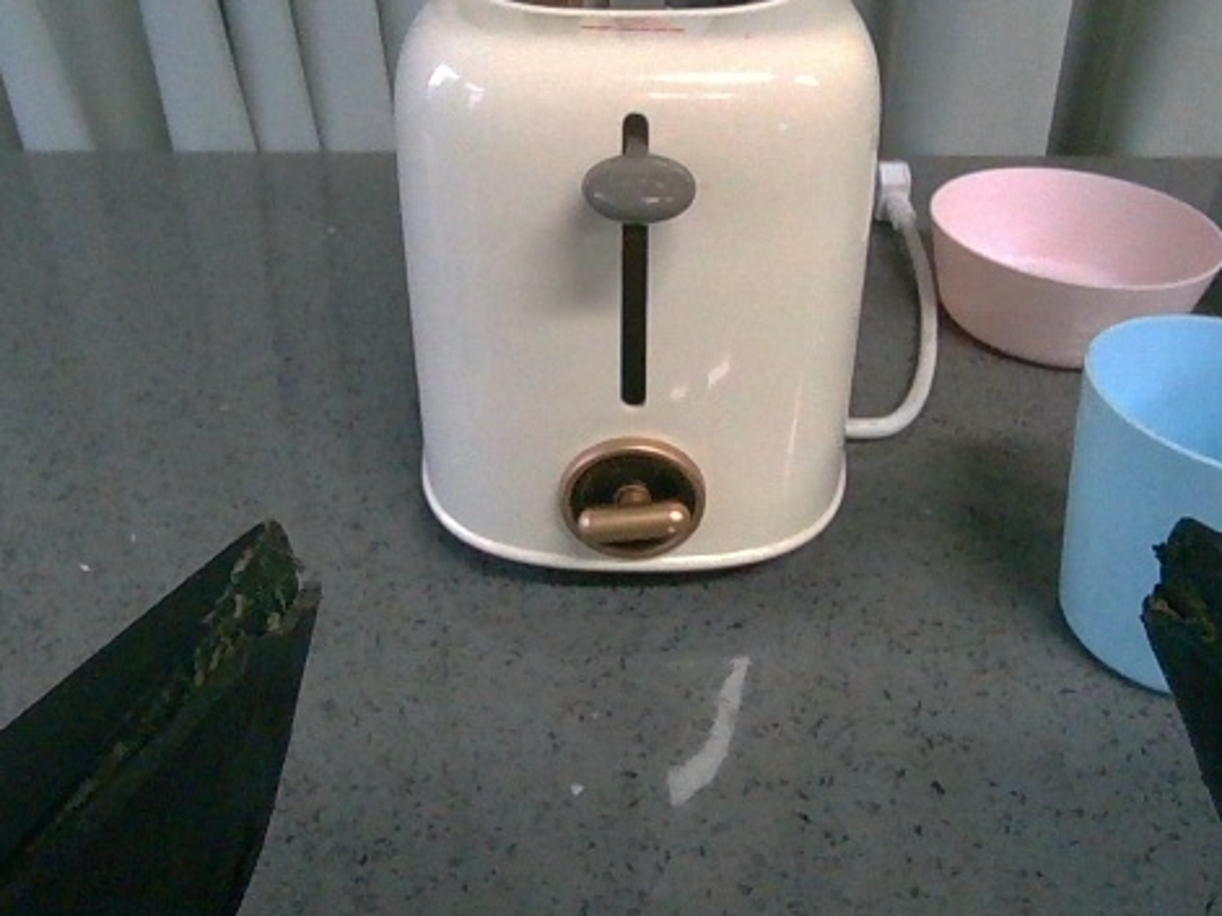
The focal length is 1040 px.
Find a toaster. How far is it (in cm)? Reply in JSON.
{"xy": [636, 175], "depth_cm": 22.2}
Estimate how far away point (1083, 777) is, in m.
0.254
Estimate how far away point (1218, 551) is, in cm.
8.9
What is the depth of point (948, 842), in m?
0.239
